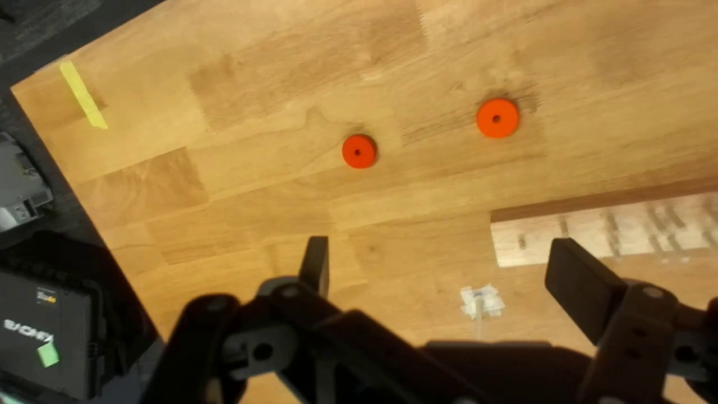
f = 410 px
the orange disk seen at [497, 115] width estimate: 3.7 centimetres.
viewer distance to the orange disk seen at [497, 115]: 38.6 centimetres.
